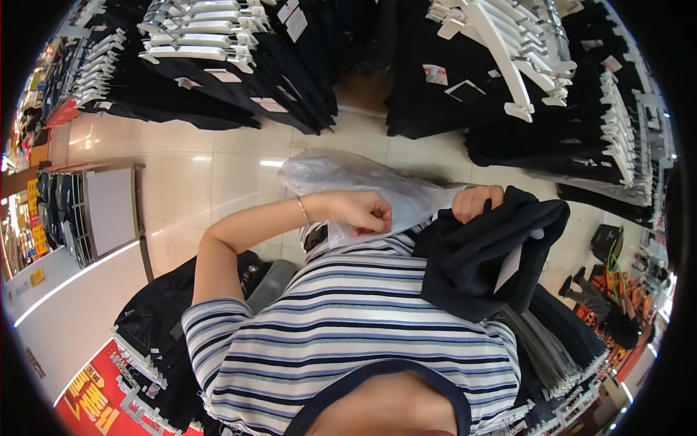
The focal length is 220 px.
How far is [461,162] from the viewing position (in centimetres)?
130.6

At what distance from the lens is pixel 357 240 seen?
13.80 inches

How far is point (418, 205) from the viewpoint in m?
0.435

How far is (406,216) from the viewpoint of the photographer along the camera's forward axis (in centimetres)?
40.0

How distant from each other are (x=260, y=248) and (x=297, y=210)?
4.553ft

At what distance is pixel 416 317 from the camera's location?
0.663 ft

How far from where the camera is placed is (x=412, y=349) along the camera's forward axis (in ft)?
0.590

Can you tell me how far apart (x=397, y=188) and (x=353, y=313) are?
0.360 metres

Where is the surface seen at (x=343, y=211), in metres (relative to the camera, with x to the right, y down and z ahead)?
(0.000, -0.010, 0.329)

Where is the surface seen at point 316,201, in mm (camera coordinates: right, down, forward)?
(-39, -24, 326)

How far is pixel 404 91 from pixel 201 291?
2.870 ft

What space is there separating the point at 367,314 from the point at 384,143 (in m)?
1.276

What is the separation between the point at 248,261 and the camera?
4.751ft

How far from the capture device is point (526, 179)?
1301 millimetres

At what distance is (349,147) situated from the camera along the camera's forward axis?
1.364 meters

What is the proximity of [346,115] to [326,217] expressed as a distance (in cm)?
114.0

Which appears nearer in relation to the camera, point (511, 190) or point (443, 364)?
point (443, 364)

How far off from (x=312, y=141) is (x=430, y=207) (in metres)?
1.100

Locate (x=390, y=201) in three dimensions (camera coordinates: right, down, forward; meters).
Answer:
(0.091, -0.032, 0.425)
